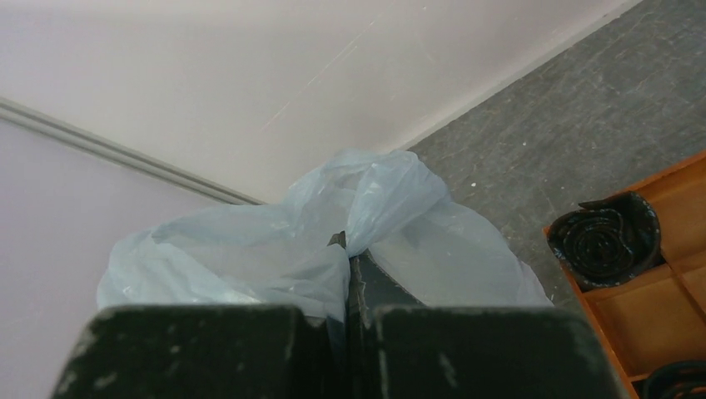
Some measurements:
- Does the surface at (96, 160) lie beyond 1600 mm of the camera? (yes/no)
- no
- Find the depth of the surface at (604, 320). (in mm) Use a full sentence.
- The surface at (604, 320) has a depth from the camera of 389 mm.
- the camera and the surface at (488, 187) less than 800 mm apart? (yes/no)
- yes
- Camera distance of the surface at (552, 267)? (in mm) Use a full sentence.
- In this image, the depth of the surface at (552, 267) is roughly 459 mm.
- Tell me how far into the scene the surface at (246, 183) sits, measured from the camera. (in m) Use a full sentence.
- Looking through the camera, the surface at (246, 183) is about 0.868 m away.
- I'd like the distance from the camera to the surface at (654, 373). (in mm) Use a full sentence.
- The estimated depth of the surface at (654, 373) from the camera is 306 mm.
